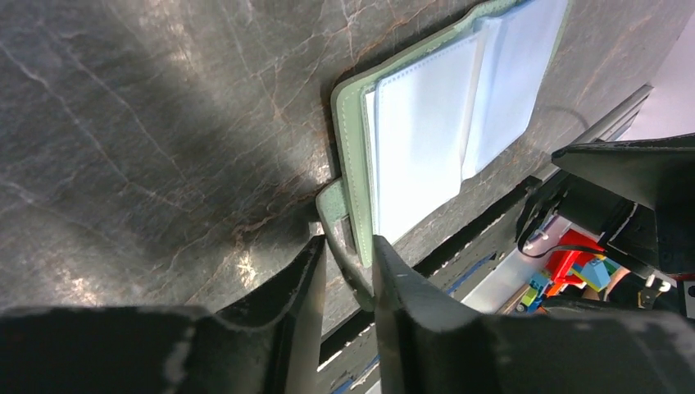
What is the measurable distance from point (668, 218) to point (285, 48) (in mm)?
215

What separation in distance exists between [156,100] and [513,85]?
17.4cm

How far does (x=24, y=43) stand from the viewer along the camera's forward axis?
0.204 ft

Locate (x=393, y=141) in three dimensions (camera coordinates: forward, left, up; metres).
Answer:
(0.139, -0.016, 0.022)

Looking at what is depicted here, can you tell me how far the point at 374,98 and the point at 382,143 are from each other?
0.064 ft

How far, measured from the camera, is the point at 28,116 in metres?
0.068

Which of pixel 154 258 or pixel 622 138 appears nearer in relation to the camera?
pixel 154 258

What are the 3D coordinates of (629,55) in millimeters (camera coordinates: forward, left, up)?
(360, -283, 147)

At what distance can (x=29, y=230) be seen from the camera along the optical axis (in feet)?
0.256

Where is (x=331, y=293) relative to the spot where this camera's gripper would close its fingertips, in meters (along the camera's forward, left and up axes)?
(0.040, 0.010, -0.032)

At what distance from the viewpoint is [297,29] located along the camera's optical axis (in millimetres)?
96

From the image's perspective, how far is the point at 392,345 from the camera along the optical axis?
0.273 feet

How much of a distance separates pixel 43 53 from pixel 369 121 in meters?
0.086

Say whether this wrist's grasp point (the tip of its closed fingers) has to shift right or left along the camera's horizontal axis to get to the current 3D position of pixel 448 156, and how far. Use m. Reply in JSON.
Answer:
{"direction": "right", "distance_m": 0.050}

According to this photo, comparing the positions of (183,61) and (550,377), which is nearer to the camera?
(550,377)

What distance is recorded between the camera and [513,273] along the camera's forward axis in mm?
576

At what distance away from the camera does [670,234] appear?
0.187m

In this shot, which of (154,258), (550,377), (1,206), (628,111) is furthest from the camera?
(628,111)

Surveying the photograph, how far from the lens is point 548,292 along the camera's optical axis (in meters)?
0.918

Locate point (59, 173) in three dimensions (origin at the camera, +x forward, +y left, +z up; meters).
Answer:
(0.076, 0.064, 0.005)

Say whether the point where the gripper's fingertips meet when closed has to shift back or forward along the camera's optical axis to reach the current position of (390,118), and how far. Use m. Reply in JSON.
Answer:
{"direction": "back", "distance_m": 0.019}

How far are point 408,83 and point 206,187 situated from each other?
7.7 cm

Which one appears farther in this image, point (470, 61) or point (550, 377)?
point (470, 61)

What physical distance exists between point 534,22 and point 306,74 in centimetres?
12.6

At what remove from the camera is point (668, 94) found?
56.8cm

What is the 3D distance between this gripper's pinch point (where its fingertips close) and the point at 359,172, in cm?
3.1

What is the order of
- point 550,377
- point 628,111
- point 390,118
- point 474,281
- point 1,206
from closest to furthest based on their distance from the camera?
1. point 550,377
2. point 1,206
3. point 390,118
4. point 474,281
5. point 628,111
